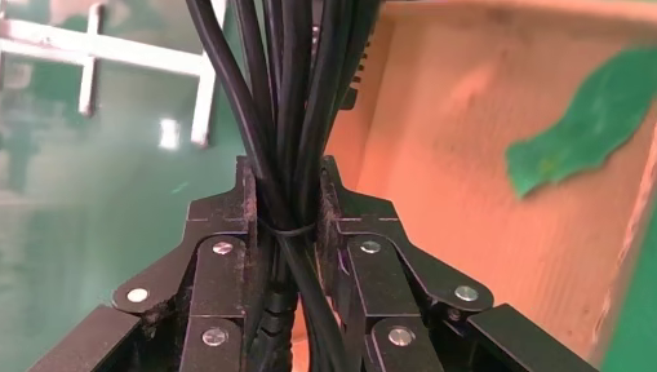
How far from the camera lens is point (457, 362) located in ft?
0.356

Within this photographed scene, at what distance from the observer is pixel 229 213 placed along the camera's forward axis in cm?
13.2

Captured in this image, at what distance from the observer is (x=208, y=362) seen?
86mm

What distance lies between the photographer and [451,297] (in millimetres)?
109

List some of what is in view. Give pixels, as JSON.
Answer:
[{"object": "box", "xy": [479, 113]}]

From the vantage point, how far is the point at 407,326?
98mm

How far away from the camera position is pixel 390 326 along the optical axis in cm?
9.7

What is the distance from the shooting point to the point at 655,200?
0.301 metres

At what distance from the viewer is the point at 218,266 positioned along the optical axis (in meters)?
0.109
